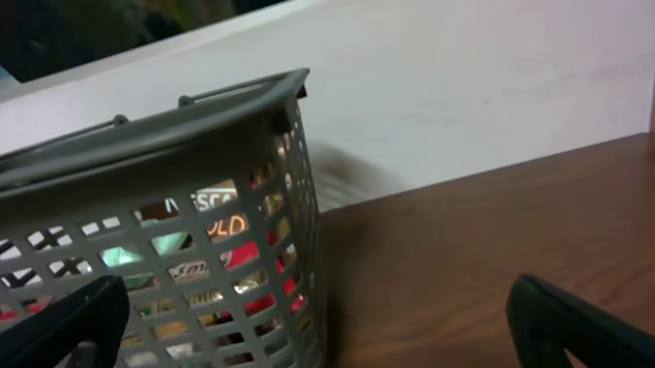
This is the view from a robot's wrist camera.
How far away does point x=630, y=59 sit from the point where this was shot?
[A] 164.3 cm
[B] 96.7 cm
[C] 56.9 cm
[C]
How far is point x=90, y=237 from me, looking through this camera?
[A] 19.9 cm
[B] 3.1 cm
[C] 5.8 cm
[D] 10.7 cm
[A]
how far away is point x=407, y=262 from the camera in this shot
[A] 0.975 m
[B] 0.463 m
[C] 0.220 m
[B]
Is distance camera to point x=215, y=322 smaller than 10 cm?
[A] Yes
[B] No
[B]
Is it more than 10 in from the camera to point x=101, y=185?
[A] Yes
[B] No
[B]
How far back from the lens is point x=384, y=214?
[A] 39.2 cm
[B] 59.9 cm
[B]
